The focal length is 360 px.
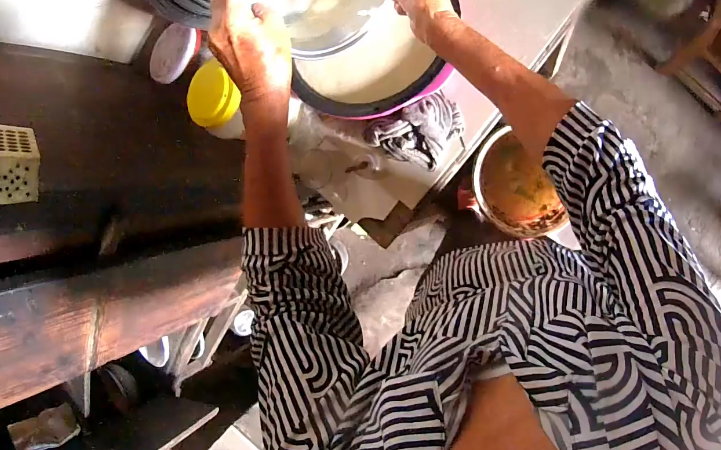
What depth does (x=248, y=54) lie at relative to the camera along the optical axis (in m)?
0.254

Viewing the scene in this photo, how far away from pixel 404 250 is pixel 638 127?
0.993 meters

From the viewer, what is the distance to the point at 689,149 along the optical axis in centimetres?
86.6

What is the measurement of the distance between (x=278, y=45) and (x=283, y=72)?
0.024 metres

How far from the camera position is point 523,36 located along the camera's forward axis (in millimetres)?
515

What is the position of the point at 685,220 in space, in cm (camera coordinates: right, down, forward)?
(121.1, 1.0, 91.7)

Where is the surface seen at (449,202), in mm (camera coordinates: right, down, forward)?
(301, -74, 1182)

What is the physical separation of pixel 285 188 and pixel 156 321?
1.319ft

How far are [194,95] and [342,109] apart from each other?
0.271 m

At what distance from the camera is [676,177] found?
0.899 m

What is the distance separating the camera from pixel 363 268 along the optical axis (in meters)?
1.402

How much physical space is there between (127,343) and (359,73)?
24.35 inches

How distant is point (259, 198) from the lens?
0.994 ft

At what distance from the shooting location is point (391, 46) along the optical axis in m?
0.571

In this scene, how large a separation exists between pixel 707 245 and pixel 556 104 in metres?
1.353

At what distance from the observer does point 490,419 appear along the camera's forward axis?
0.175 meters

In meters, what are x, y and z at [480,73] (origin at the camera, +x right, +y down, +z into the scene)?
(0.102, -0.129, 0.273)

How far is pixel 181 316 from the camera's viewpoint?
0.582 m
